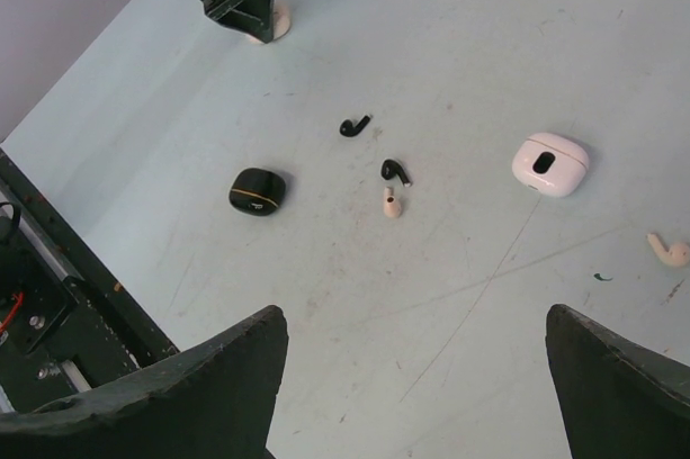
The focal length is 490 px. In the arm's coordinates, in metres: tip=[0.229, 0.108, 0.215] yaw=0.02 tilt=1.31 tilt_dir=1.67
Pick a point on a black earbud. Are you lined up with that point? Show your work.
Black earbud: pixel (350, 131)
Spot straight below the gripper: (509, 397)
Error right in the image ≈ -0.126 m
Error up in the image ≈ 0.247 m
Image right, in the arm's axes = (cos(yaw), sin(yaw)) = (cos(0.02), sin(0.02)) = (1.000, 0.020)
Image up, in the arm's axes = (-sin(yaw), cos(yaw)) = (-0.020, 1.000)
Move = error right × image right + error up × image up = -0.126 × (1.000, 0.020) + 0.247 × (-0.020, 1.000) = (-0.131, 0.244) m
Target = tip + move = (0.229, 0.108) + (-0.131, 0.244) = (0.098, 0.352) m
Distance to move = √((-0.131)² + 0.244²) = 0.277 m
Lined up (within 0.02 m)? 0.277 ≥ 0.02, so no
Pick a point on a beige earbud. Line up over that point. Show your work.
Beige earbud: pixel (675, 258)
Spot straight below the gripper: (509, 397)
Error right in the image ≈ 0.120 m
Error up in the image ≈ 0.085 m
Image right, in the arm's axes = (cos(yaw), sin(yaw)) = (cos(0.02), sin(0.02)) = (1.000, 0.020)
Image up, in the arm's axes = (-sin(yaw), cos(yaw)) = (-0.020, 1.000)
Move = error right × image right + error up × image up = 0.120 × (1.000, 0.020) + 0.085 × (-0.020, 1.000) = (0.118, 0.087) m
Target = tip + move = (0.229, 0.108) + (0.118, 0.087) = (0.347, 0.195) m
Distance to move = √(0.118² + 0.087²) = 0.147 m
Lined up already (within 0.02 m)? 0.147 ≥ 0.02, so no
